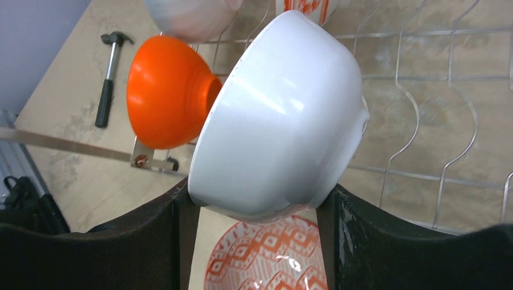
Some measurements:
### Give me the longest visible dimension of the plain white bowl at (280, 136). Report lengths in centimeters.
8.7 cm.

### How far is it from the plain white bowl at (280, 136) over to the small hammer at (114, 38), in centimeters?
46.3 cm.

